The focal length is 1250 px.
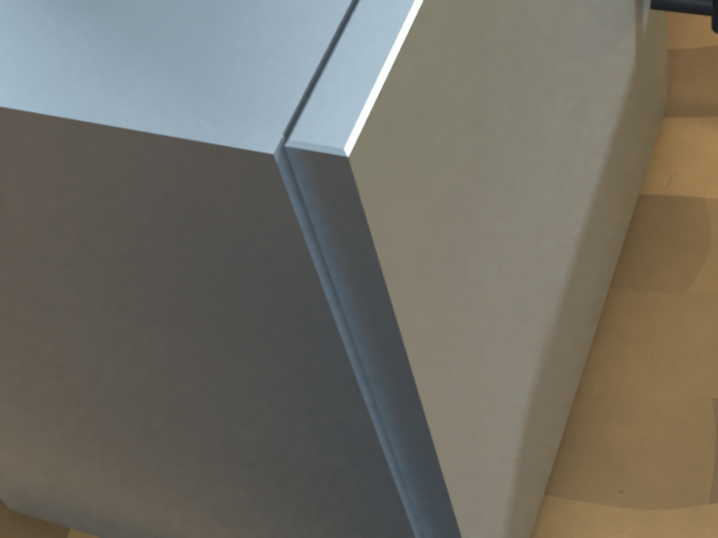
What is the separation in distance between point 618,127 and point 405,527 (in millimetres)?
202

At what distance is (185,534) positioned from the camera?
19.23 inches

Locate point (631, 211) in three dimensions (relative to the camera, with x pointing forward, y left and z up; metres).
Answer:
(0.577, -0.126, 0.027)

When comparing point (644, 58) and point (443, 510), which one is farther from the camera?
point (644, 58)

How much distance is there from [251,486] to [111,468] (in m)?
0.067

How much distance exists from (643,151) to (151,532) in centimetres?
27.8

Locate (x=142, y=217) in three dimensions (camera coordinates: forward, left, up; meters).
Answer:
(0.290, 0.050, 0.012)

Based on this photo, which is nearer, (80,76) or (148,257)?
(80,76)

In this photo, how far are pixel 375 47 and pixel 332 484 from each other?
16.9 centimetres

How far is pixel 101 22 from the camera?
0.283m

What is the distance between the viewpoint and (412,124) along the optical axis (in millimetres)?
278

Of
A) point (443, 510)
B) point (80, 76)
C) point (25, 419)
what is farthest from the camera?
point (25, 419)

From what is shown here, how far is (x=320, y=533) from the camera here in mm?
428

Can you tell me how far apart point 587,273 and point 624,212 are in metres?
0.066

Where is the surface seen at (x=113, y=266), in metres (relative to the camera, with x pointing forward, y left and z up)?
(0.316, 0.062, 0.001)

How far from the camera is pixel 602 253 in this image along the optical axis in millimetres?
529

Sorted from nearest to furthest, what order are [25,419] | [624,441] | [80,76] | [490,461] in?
1. [80,76]
2. [490,461]
3. [25,419]
4. [624,441]

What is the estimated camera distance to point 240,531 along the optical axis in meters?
0.459

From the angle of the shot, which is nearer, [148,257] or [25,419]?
[148,257]

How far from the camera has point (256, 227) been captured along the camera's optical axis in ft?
0.900

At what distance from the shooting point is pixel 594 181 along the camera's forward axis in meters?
0.483

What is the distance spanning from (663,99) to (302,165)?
0.387 m

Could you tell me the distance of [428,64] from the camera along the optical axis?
280 millimetres
